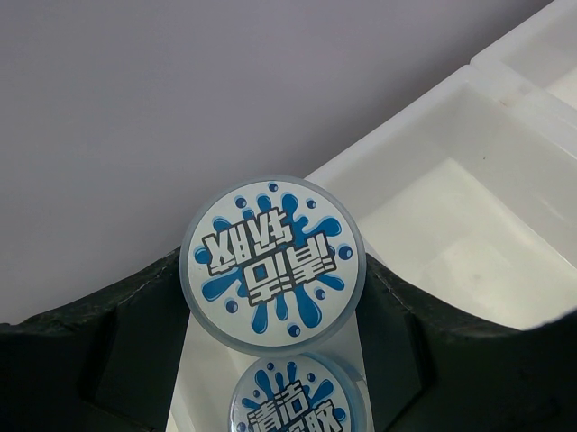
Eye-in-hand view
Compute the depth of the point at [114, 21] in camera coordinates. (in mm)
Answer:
166 mm.
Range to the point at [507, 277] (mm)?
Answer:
227 mm.
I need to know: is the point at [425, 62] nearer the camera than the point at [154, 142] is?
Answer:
Nope.
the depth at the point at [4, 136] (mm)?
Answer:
178 mm.
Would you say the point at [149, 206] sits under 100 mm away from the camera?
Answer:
Nope.
